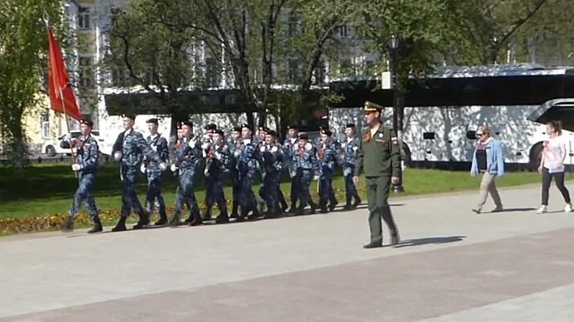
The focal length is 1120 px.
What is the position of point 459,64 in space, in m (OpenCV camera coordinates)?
(7.00, -3.92, 45.73)

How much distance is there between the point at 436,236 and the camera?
1816cm

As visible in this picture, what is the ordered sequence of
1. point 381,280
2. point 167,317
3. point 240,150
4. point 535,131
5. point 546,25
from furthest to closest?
point 546,25, point 535,131, point 240,150, point 381,280, point 167,317

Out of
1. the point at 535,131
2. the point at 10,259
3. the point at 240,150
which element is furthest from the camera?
the point at 535,131

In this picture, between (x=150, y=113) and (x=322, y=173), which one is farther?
(x=150, y=113)

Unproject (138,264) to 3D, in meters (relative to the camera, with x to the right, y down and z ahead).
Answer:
(-1.95, 1.36, 14.63)

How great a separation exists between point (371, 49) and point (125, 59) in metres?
9.25

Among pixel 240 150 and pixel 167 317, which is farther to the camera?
pixel 240 150

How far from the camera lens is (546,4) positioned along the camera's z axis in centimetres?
5560

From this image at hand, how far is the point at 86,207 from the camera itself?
840 inches

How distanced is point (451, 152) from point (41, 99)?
21013 millimetres

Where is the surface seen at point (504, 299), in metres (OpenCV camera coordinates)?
(2.19, 1.40, 11.45)

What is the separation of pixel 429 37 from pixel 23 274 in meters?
27.1

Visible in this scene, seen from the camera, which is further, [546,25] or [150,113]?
[546,25]

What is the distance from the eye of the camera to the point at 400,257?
15.2m

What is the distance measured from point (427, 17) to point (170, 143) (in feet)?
60.7

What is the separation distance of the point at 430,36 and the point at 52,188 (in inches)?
556

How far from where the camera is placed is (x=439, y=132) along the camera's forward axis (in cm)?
4519

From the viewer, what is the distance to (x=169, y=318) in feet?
34.4

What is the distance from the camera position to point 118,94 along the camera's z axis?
42.8 m

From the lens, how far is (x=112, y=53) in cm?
4228

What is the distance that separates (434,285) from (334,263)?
2.38m

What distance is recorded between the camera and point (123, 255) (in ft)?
51.6
